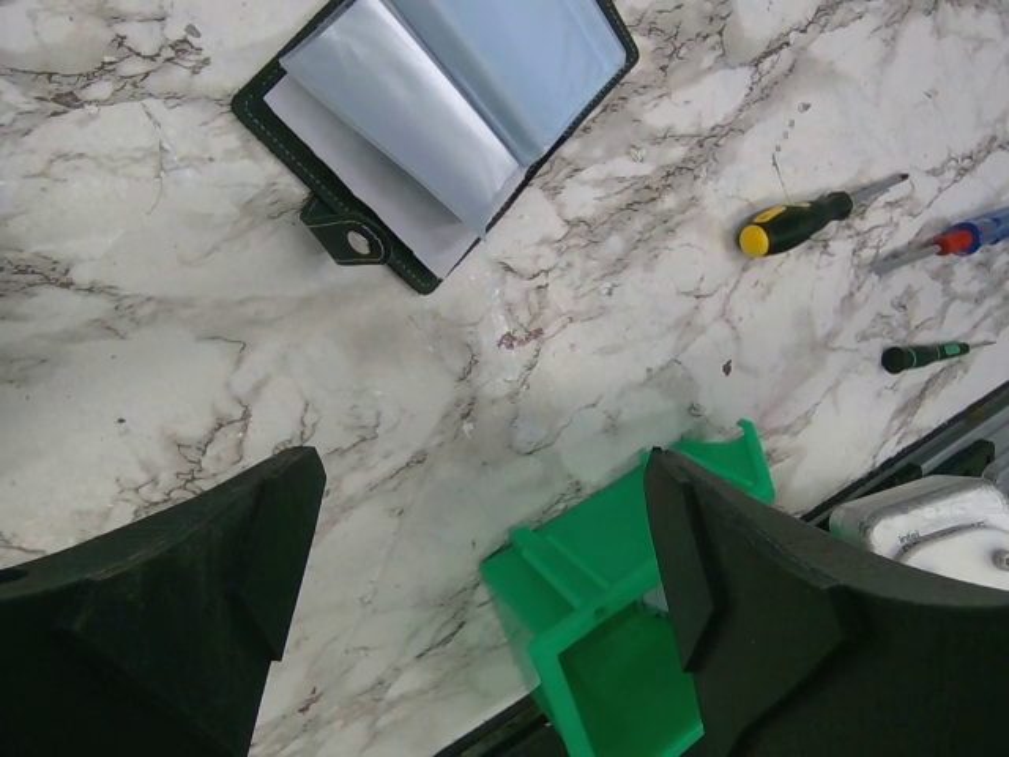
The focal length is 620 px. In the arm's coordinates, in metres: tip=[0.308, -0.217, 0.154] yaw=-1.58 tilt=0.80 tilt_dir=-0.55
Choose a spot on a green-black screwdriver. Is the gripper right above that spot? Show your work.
Green-black screwdriver: pixel (899, 358)
Where the gripper would land: (346, 370)
Offset right in the picture ≈ 0.386 m
Offset up in the picture ≈ -0.024 m
Picture right, in the arm's axes = (cos(yaw), sin(yaw)) = (cos(-1.58), sin(-1.58)) = (-0.009, -1.000)
Picture up, in the arm's axes = (-sin(yaw), cos(yaw)) = (1.000, -0.009)
Move = offset right × picture right + offset up × picture up = 0.386 × (-0.009, -1.000) + (-0.024) × (1.000, -0.009) = (-0.027, -0.386) m
New position = tip + move = (0.308, -0.217) + (-0.027, -0.386) = (0.281, -0.603) m
Distance to move = √((-0.027)² + (-0.386)²) = 0.387 m
Lined up (within 0.02 m)? 0.387 ≥ 0.02, so no
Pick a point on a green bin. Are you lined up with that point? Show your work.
Green bin: pixel (596, 658)
Where the gripper would land: (346, 370)
Offset right in the picture ≈ 0.136 m
Offset up in the picture ≈ -0.187 m
Picture right, in the arm's axes = (cos(yaw), sin(yaw)) = (cos(-1.58), sin(-1.58)) = (-0.009, -1.000)
Picture up, in the arm's axes = (-sin(yaw), cos(yaw)) = (1.000, -0.009)
Move = offset right × picture right + offset up × picture up = 0.136 × (-0.009, -1.000) + (-0.187) × (1.000, -0.009) = (-0.188, -0.134) m
New position = tip + move = (0.308, -0.217) + (-0.188, -0.134) = (0.120, -0.351) m
Distance to move = √((-0.188)² + (-0.134)²) = 0.231 m
Lined up (within 0.02 m)? 0.231 ≥ 0.02, so no
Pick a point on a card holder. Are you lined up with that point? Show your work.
Card holder: pixel (331, 216)
Where the gripper would land: (346, 370)
Offset right in the picture ≈ -0.009 m
Offset up in the picture ≈ 0.063 m
Picture right, in the arm's axes = (cos(yaw), sin(yaw)) = (cos(-1.58), sin(-1.58)) = (-0.009, -1.000)
Picture up, in the arm's axes = (-sin(yaw), cos(yaw)) = (1.000, -0.009)
Move = offset right × picture right + offset up × picture up = -0.009 × (-0.009, -1.000) + 0.063 × (1.000, -0.009) = (0.063, 0.008) m
New position = tip + move = (0.308, -0.217) + (0.063, 0.008) = (0.371, -0.209) m
Distance to move = √(0.063² + 0.008²) = 0.064 m
Lined up (within 0.02 m)? 0.064 ≥ 0.02, so no
